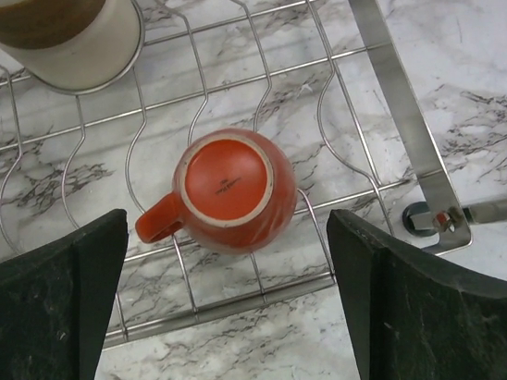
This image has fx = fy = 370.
From the camera's view, which side of the gripper, left or right, is the same side the tan cup seen at <43, 13> is on?
left
Which gripper side, left or right, should face away from the tan cup seen at <43, 13> for a sideways push, as the camera sees it?
right
Trimming the picture strip by strip from its bottom, does the tan cup seen at <43, 13> survive longer than the small orange-red cup seen at <228, 190>?
yes
After rotating the image 180 degrees, would the small orange-red cup seen at <228, 190> be shown lower than the tan cup seen at <43, 13>?
no
